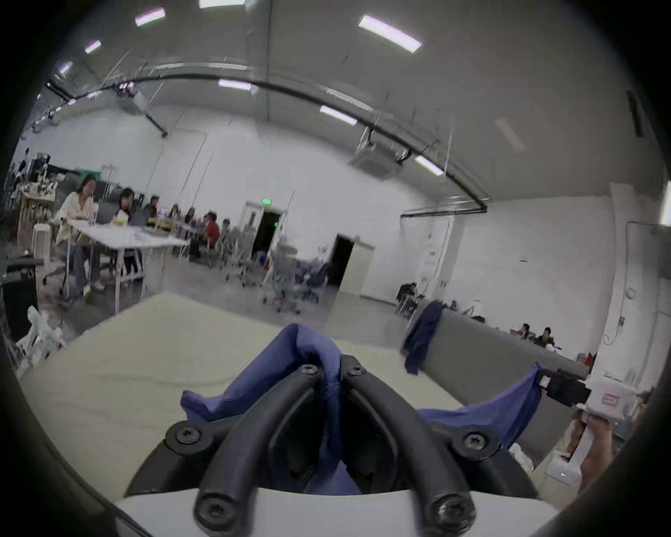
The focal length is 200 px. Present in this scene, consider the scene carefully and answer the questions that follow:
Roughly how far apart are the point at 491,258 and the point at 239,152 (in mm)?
10167

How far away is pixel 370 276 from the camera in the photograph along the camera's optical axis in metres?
8.116

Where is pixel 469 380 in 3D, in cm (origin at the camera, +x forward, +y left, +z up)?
(91.6, -81.7, -67.8)

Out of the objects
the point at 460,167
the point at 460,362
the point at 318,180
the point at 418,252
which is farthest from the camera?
the point at 418,252

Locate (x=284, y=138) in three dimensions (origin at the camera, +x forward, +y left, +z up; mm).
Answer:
(6396, 1964, 5026)

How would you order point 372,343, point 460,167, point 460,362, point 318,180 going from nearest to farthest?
point 460,362, point 372,343, point 460,167, point 318,180

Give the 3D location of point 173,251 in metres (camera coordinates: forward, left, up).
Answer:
(3.929, 4.103, 0.464)

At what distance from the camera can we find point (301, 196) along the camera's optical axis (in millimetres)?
6942

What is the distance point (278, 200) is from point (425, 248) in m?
6.671

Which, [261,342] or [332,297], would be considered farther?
[332,297]

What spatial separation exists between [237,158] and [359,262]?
6.273 meters

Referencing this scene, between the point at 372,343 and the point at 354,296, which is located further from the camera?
the point at 354,296

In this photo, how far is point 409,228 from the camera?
27.162 ft

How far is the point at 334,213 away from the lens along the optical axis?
24.179 feet

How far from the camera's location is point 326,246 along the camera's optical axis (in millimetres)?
7465

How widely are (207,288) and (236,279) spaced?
1.229m

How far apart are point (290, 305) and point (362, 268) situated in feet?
15.708

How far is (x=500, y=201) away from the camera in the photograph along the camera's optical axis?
5.797 m

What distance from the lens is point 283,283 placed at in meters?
3.122

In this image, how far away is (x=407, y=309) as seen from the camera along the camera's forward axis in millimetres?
6696

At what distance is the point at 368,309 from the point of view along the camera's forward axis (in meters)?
6.060

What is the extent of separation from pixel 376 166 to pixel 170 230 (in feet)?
17.029

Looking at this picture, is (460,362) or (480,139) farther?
(480,139)
